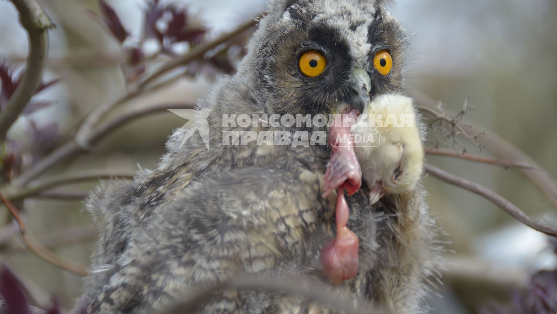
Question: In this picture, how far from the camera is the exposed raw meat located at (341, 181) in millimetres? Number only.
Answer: 336

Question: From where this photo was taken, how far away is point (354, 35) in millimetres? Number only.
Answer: 380

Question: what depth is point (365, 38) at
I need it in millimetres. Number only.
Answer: 384

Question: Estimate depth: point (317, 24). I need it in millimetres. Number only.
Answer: 384

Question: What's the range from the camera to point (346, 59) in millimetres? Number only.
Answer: 383

